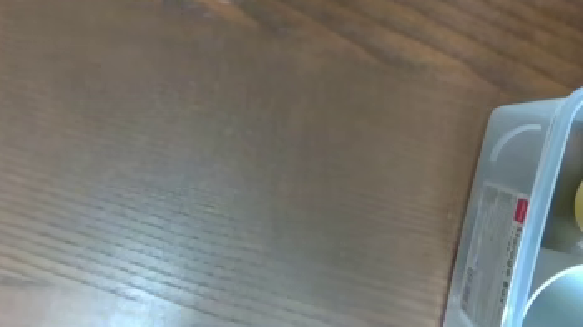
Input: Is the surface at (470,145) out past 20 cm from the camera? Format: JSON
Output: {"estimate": true}
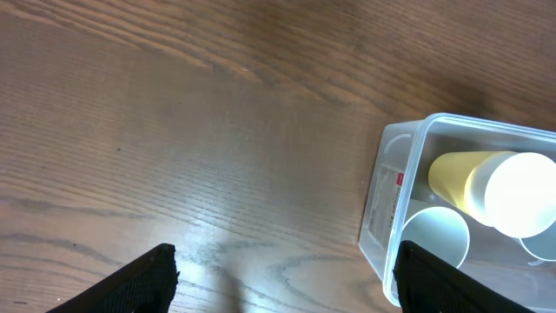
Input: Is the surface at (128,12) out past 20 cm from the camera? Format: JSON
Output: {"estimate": true}
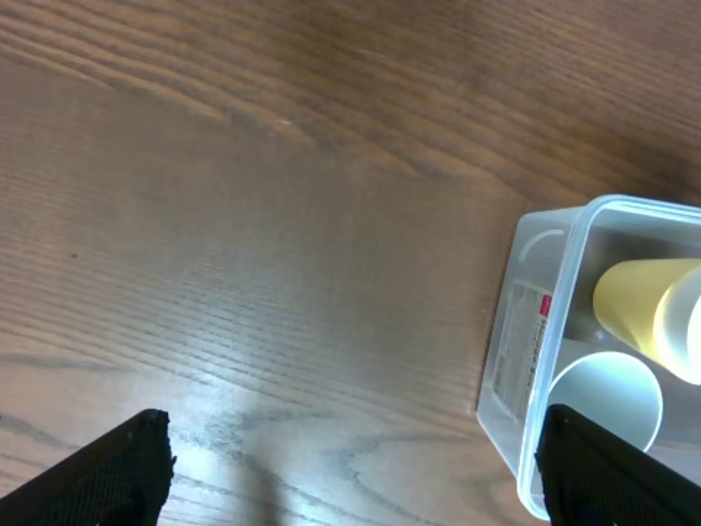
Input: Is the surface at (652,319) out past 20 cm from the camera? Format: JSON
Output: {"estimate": true}
